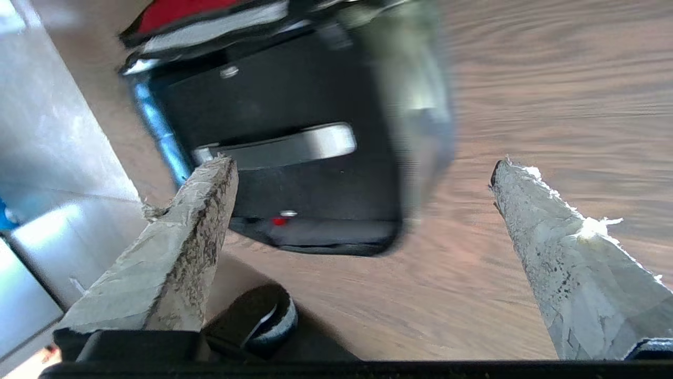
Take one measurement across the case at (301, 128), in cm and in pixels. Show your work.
Real size ≈ 35.0 cm
Opposite edges: (148, 128), (454, 128)
Apparent size = 454 - 148 = 306 px
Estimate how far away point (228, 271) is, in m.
0.788
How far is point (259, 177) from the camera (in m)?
0.356
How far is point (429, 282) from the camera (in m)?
0.508
